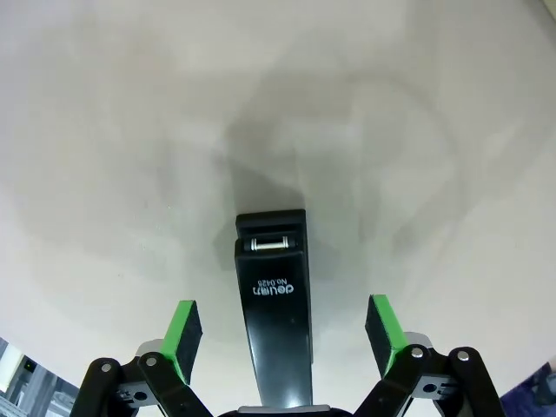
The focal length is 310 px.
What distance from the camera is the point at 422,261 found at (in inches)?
6.44

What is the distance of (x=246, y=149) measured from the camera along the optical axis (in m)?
0.132

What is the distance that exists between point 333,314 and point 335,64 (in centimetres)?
13.9

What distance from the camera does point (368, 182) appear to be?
14.0 centimetres

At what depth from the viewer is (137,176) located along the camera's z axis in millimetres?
138

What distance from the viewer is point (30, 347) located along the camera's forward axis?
22.9 centimetres

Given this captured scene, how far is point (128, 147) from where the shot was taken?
0.429 feet

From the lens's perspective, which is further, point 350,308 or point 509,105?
point 350,308

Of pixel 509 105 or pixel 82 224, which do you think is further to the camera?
pixel 82 224

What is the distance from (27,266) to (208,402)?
0.631ft

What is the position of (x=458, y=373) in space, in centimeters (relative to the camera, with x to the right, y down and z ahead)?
(5.6, 5.0, 7.9)

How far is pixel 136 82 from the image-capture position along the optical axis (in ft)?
0.381

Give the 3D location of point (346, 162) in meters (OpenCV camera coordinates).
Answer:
(0.030, -0.023, 0.135)

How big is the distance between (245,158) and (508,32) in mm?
139

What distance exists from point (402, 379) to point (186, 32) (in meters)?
0.145

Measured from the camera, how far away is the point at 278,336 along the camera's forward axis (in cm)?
13.4

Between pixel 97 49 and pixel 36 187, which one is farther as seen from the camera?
pixel 36 187

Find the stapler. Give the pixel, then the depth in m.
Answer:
(276, 287), 0.125 m
